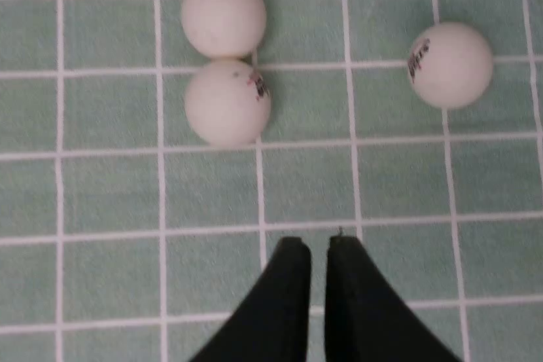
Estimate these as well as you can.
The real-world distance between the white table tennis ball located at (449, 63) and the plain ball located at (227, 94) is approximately four inches.
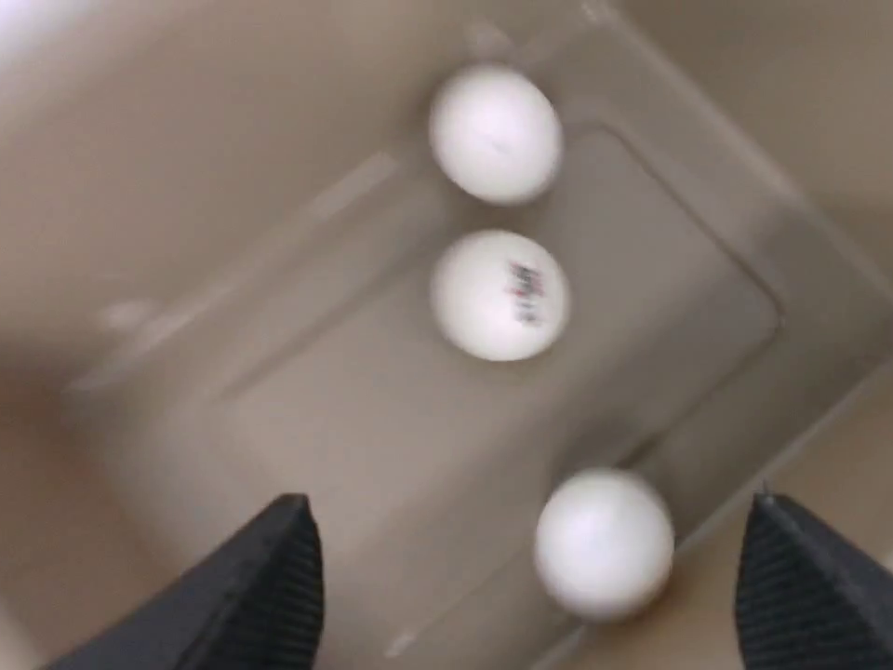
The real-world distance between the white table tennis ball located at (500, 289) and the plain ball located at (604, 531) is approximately three inches.
